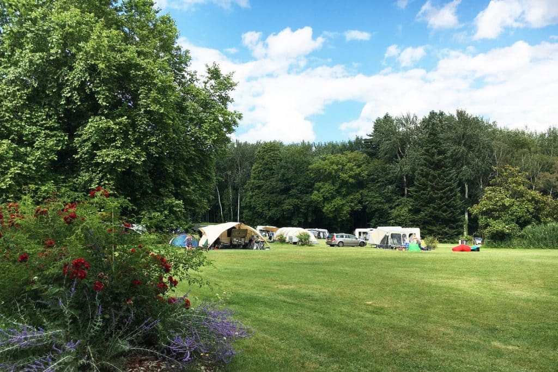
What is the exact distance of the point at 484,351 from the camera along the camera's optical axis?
5.18 metres

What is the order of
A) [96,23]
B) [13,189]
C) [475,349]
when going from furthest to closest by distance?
[96,23], [13,189], [475,349]

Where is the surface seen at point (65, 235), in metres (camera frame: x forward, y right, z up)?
(4.14, -2.25, -0.52)

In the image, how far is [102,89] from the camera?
40.2 ft

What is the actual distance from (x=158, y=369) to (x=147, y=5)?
57.7 feet

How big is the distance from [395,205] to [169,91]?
4772 cm

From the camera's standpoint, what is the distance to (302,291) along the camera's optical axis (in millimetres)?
9383

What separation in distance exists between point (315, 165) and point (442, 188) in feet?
60.3

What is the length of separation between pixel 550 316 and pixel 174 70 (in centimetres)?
1788

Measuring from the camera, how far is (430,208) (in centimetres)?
4994

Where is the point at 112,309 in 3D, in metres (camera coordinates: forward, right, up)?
(3.53, -1.50, -1.11)

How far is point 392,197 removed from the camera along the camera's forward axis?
189 ft

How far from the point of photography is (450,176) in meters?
50.1

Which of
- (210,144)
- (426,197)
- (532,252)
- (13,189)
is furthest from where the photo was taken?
(426,197)

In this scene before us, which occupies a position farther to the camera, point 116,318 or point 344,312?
point 344,312

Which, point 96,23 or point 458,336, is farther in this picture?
point 96,23

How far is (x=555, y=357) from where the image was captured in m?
4.95

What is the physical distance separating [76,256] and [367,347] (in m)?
3.78

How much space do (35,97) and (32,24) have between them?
2.61 metres

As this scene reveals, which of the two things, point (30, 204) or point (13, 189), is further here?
point (13, 189)

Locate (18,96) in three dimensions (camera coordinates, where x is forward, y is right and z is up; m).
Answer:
(11.97, -7.95, 2.72)

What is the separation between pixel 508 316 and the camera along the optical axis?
7.14 meters

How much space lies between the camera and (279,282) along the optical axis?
35.2ft
